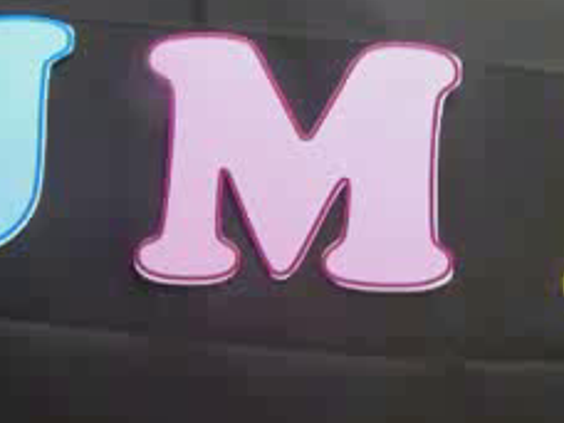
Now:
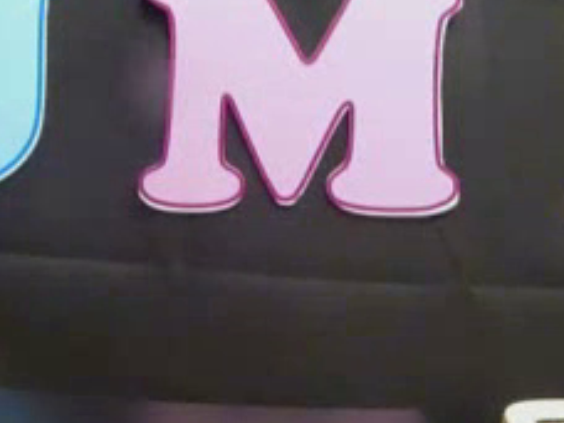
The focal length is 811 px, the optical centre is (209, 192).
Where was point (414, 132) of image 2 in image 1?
[409, 208]
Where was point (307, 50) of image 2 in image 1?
[305, 125]
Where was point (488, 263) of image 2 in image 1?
[480, 337]
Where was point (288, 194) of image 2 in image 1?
[283, 268]
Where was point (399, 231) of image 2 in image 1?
[393, 305]
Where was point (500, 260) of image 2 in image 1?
[493, 335]
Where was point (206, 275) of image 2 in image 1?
[202, 346]
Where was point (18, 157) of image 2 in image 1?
[16, 224]
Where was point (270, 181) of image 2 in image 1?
[266, 255]
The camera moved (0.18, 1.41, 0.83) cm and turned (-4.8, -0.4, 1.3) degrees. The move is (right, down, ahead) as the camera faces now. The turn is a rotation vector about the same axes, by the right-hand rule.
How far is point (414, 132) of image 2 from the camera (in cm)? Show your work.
Same point in image 1: (409, 208)
Lens distortion: too large to triangulate
Depth by eye ≈ 87.3 cm
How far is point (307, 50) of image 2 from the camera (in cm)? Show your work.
Same point in image 1: (305, 125)
Lens distortion: too large to triangulate
Depth by eye ≈ 86.8 cm
